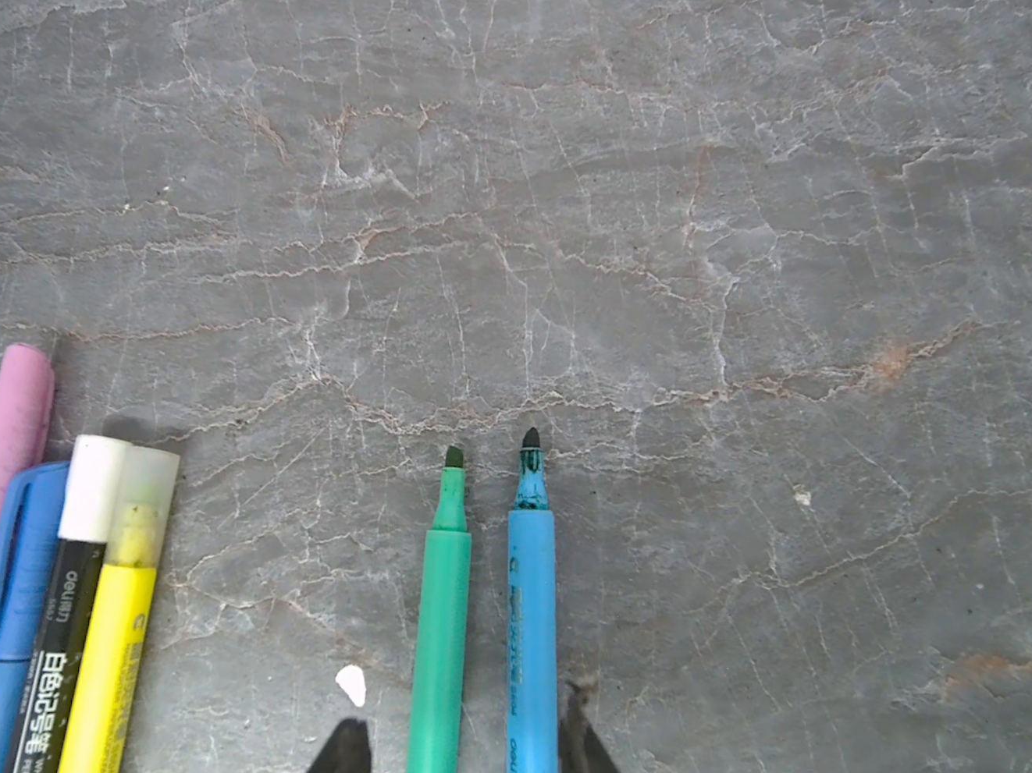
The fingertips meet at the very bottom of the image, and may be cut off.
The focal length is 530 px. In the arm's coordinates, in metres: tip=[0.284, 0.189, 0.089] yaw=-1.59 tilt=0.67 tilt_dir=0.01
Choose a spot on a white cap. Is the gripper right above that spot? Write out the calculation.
White cap: at (97, 462)
Going straight down, the gripper lands at: (457, 676)
Gap right in the image ≈ -0.113 m
Gap up in the image ≈ 0.062 m
Image right, in the arm's axes = (cos(yaw), sin(yaw)) = (cos(-1.59), sin(-1.59)) = (-0.019, -1.000)
Image up, in the arm's axes = (-sin(yaw), cos(yaw)) = (1.000, -0.019)
Move = gap right × image right + gap up × image up = -0.113 × (-0.019, -1.000) + 0.062 × (1.000, -0.019) = (0.064, 0.112) m
New position = tip + move = (0.284, 0.189) + (0.064, 0.112) = (0.348, 0.301) m
Length of the move = √(0.064² + 0.112²) = 0.129 m
Lined up (within 0.02 m)? 0.129 ≥ 0.02, so no
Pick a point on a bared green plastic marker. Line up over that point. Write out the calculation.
Bared green plastic marker: at (446, 550)
Going straight down, the gripper lands at: (457, 676)
Gap right in the image ≈ -0.003 m
Gap up in the image ≈ 0.035 m
Image right, in the arm's axes = (cos(yaw), sin(yaw)) = (cos(-1.59), sin(-1.59)) = (-0.019, -1.000)
Image up, in the arm's axes = (-sin(yaw), cos(yaw)) = (1.000, -0.019)
Move = gap right × image right + gap up × image up = -0.003 × (-0.019, -1.000) + 0.035 × (1.000, -0.019) = (0.035, 0.002) m
New position = tip + move = (0.284, 0.189) + (0.035, 0.002) = (0.319, 0.191) m
Length of the move = √(0.035² + 0.002²) = 0.035 m
Lined up already (within 0.02 m)? 0.035 ≥ 0.02, so no
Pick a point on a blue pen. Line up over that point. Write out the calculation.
Blue pen: at (529, 523)
Going straight down, the gripper lands at: (457, 676)
Gap right in the image ≈ 0.023 m
Gap up in the image ≈ 0.042 m
Image right, in the arm's axes = (cos(yaw), sin(yaw)) = (cos(-1.59), sin(-1.59)) = (-0.019, -1.000)
Image up, in the arm's axes = (-sin(yaw), cos(yaw)) = (1.000, -0.019)
Move = gap right × image right + gap up × image up = 0.023 × (-0.019, -1.000) + 0.042 × (1.000, -0.019) = (0.042, -0.024) m
New position = tip + move = (0.284, 0.189) + (0.042, -0.024) = (0.326, 0.165) m
Length of the move = √(0.042² + (-0.024)²) = 0.048 m
Lined up already (within 0.02 m)? 0.048 ≥ 0.02, so no
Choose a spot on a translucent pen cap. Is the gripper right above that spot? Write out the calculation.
Translucent pen cap: at (150, 472)
Going straight down, the gripper lands at: (457, 676)
Gap right in the image ≈ -0.097 m
Gap up in the image ≈ 0.059 m
Image right, in the arm's axes = (cos(yaw), sin(yaw)) = (cos(-1.59), sin(-1.59)) = (-0.019, -1.000)
Image up, in the arm's axes = (-sin(yaw), cos(yaw)) = (1.000, -0.019)
Move = gap right × image right + gap up × image up = -0.097 × (-0.019, -1.000) + 0.059 × (1.000, -0.019) = (0.061, 0.096) m
New position = tip + move = (0.284, 0.189) + (0.061, 0.096) = (0.345, 0.285) m
Length of the move = √(0.061² + 0.096²) = 0.114 m
Lined up (within 0.02 m)? 0.114 ≥ 0.02, so no
